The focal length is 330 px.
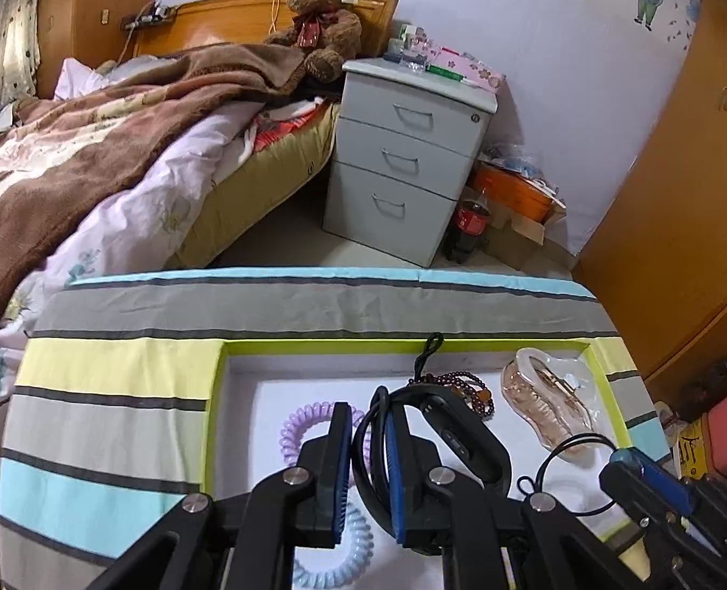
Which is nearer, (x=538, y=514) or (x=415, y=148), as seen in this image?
(x=538, y=514)

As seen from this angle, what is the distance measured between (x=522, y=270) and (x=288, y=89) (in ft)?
3.457

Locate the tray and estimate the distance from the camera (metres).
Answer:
[214, 419], 0.146 metres

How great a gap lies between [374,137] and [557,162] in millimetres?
781

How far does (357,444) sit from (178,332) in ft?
0.533

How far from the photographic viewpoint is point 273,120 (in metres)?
0.735

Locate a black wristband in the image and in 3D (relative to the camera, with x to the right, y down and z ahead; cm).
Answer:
[457,435], at (3.6, 5.3, 11.4)

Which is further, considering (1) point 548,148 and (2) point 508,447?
(1) point 548,148

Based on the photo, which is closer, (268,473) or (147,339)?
(268,473)

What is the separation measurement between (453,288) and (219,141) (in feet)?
1.741

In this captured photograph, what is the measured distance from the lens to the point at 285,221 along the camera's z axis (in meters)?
1.097

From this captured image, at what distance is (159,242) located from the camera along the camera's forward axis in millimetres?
408

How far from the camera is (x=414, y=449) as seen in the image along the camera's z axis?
0.285 feet

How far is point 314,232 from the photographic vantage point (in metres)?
1.094

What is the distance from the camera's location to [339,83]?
82.0 cm

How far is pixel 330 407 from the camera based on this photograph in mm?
183

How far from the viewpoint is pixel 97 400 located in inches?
6.14

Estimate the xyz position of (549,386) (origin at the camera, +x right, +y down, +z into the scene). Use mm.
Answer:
(126, 59, 191)

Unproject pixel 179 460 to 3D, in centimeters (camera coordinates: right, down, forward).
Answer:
(-10.6, 9.1, 14.8)
